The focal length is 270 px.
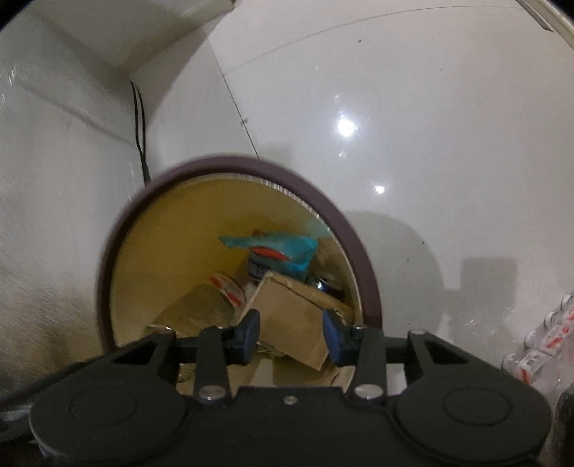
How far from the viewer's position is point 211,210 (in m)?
0.248

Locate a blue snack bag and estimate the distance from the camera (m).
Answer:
[283, 255], 0.293 m

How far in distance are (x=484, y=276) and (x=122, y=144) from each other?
73.1 centimetres

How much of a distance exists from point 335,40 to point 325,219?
0.545m

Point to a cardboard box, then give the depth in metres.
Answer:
(287, 316), 0.198 metres

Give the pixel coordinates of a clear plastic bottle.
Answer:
[214, 302]

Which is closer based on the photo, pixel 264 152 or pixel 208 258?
pixel 208 258

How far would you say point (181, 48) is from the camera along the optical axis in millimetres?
559

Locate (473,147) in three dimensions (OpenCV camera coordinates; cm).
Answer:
(32.9, -18.5, 38.0)

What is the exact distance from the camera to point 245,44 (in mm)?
509

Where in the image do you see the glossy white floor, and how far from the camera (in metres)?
(412, 126), 0.409 metres

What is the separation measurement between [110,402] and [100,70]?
0.743 m

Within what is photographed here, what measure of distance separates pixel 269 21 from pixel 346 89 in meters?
0.337

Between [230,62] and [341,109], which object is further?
[230,62]

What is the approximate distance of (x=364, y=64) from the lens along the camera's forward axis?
43.9cm

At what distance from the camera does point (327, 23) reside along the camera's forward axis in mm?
468

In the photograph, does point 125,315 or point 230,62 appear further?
point 230,62

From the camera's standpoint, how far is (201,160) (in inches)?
7.24

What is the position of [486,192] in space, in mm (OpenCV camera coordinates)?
(338, -99, 370)

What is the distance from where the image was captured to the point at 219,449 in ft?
0.126

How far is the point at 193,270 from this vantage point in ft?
1.015
